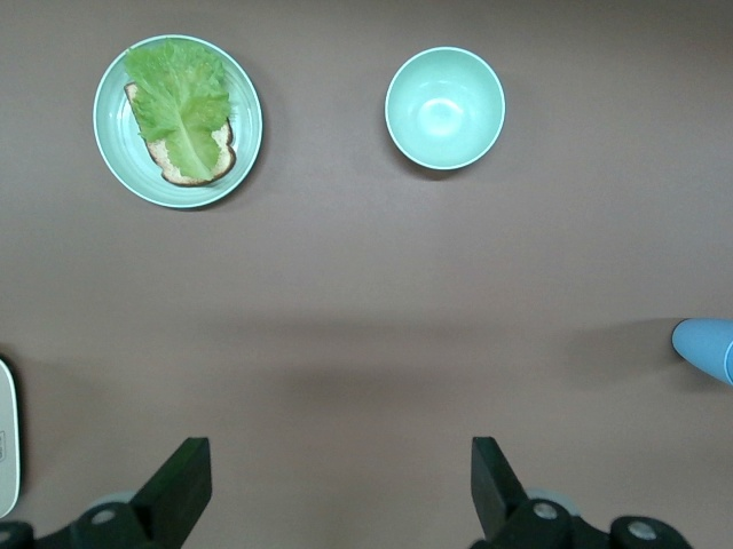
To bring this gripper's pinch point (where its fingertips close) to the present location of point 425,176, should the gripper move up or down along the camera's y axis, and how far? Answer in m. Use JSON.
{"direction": "up", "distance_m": 0.191}

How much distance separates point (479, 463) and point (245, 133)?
1.646ft

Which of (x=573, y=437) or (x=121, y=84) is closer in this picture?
(x=121, y=84)

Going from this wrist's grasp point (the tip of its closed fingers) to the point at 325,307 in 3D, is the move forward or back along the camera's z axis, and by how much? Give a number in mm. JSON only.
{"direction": "forward", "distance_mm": 411}

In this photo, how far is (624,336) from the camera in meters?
0.58

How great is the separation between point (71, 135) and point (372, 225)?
392 millimetres

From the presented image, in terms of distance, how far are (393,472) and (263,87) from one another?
52.9cm

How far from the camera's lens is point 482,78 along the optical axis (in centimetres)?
50.1

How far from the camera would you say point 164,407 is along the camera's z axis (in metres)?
0.59

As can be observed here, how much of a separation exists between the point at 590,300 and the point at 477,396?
19.5 cm

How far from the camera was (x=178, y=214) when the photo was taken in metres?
0.56

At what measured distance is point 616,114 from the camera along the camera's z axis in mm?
550

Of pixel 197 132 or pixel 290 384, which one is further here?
pixel 290 384

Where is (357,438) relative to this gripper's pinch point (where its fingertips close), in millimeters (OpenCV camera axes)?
(-6, 152, 432)

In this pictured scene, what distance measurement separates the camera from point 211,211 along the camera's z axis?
1.837 feet

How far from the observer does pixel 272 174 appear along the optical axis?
555mm

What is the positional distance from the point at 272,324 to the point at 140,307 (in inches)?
6.79

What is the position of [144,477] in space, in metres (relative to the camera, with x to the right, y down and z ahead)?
(-0.308, 0.271, 0.601)

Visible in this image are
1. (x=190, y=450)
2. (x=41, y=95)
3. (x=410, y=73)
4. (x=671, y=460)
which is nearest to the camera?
(x=190, y=450)

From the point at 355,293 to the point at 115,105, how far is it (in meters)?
0.37

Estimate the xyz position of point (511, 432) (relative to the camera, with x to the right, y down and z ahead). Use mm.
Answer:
(191, 207, 597)

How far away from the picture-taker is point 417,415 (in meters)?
0.59

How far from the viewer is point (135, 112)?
52.5 cm

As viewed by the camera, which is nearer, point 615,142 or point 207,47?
point 207,47

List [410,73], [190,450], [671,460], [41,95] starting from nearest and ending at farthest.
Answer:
[190,450] → [410,73] → [41,95] → [671,460]

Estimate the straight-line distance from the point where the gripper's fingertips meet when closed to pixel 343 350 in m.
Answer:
0.42

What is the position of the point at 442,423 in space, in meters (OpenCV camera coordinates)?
(0.097, 0.194, 0.595)
